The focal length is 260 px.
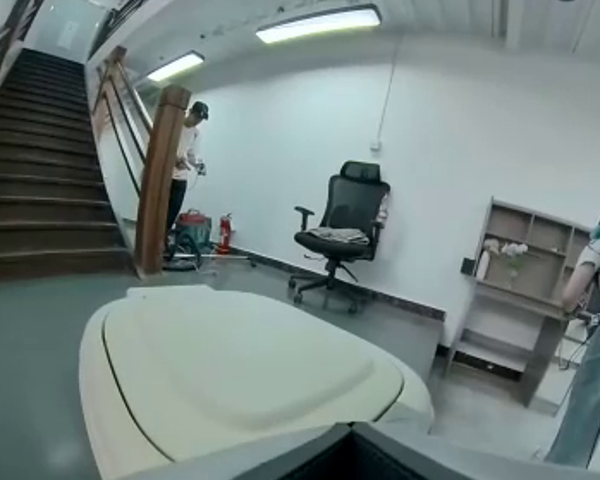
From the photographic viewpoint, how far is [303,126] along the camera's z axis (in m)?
2.687

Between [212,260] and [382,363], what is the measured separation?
255.3 centimetres

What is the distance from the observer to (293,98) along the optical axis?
2803mm

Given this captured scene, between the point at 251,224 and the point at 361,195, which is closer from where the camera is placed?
the point at 361,195

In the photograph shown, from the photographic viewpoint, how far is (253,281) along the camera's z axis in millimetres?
2111

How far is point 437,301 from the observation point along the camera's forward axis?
1.820m

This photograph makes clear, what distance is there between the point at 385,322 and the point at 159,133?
6.487 feet

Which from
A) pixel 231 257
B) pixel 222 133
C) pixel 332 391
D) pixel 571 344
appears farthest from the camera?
pixel 222 133

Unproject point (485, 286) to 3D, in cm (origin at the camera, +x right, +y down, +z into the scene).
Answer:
(112.5, 24.6, 131.0)

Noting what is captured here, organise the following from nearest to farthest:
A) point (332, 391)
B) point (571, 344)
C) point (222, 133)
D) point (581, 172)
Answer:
point (332, 391)
point (571, 344)
point (581, 172)
point (222, 133)

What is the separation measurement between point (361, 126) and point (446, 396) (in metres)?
2.305

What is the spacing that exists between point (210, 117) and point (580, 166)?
13.457 ft

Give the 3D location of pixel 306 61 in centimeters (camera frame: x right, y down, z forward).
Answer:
(0.8, -200.6, 275.9)

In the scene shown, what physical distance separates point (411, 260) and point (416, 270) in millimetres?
95

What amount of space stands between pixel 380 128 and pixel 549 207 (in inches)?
60.44

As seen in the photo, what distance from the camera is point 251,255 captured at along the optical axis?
292.7cm

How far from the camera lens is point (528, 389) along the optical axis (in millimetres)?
1118

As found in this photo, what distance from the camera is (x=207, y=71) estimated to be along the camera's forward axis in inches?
149.26

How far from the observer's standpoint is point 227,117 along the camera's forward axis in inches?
132.42

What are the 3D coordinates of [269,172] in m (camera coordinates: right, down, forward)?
(-0.338, -0.725, 2.885)

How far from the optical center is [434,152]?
6.383 ft

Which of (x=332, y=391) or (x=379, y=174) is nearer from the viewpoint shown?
(x=332, y=391)

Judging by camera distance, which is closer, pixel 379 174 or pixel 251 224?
pixel 379 174
